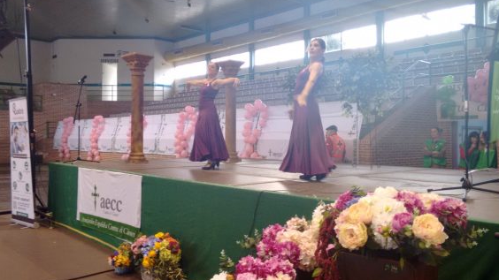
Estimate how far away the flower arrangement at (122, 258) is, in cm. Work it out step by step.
Opposite edges: (123, 242), (123, 274)
Actual size ≈ 26.6 cm
Size in the image = 274 − 242 = 32 px
Focal length ≈ 430 px
Distance from the camera = focal length × actual size ÷ size in the image = 430 × 26.6 ÷ 32 = 357.4 cm
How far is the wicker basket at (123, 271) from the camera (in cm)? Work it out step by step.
Opposite edges: (114, 271), (131, 270)
Actual size ≈ 14.4 cm
Size in the image = √((131 − 114)² + (271 − 270)²) = 17 px
Distance from the camera = focal length × actual size ÷ size in the image = 430 × 14.4 ÷ 17 = 364.2 cm
